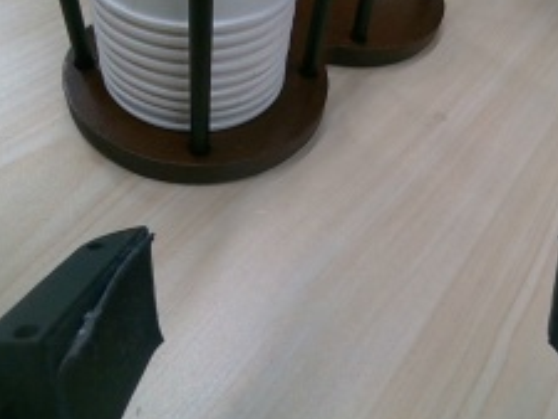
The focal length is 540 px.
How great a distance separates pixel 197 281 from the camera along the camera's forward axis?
0.589ft

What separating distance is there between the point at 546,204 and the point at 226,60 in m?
0.14

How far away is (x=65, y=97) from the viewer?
0.22m

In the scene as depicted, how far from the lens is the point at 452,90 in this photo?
0.25m

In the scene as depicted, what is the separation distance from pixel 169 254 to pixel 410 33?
16.1 centimetres

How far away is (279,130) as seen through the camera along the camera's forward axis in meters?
0.21

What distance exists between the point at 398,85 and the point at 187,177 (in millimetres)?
113

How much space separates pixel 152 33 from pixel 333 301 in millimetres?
104

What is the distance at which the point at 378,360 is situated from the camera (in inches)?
6.64

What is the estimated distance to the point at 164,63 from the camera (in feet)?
0.59

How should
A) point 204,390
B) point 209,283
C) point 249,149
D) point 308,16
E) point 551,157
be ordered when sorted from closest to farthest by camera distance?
point 204,390 → point 209,283 → point 249,149 → point 551,157 → point 308,16

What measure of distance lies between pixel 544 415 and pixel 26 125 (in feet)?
0.69

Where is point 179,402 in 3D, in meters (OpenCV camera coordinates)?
(-0.028, 0.056, 0.155)

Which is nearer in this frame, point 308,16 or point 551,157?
point 551,157

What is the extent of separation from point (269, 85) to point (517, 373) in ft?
0.44

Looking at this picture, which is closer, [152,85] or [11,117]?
[152,85]

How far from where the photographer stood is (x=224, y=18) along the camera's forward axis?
0.17m

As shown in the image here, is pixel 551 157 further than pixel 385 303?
Yes

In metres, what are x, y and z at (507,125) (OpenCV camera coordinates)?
(0.105, -0.039, 0.243)

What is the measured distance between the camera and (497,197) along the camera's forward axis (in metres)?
0.22

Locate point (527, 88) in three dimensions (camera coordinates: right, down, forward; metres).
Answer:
(0.123, -0.060, 0.261)

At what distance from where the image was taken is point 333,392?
16.1 centimetres

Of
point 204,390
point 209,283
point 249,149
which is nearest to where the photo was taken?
point 204,390
